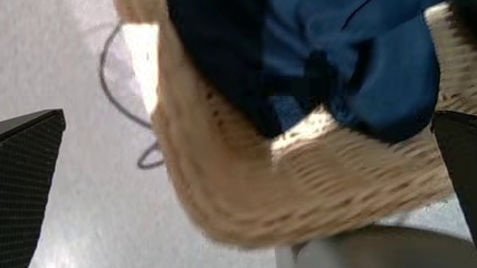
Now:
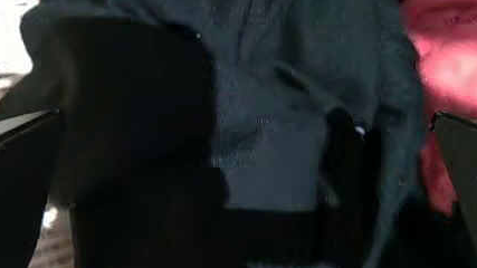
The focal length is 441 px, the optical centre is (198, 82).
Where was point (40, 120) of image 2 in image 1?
on the gripper
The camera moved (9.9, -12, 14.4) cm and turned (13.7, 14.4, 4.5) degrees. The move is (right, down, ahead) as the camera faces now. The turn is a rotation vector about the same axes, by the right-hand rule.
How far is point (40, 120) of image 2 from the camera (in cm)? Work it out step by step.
Match in image 1: it moves with the camera, so can't triangulate
Depth ~ 9.9 cm
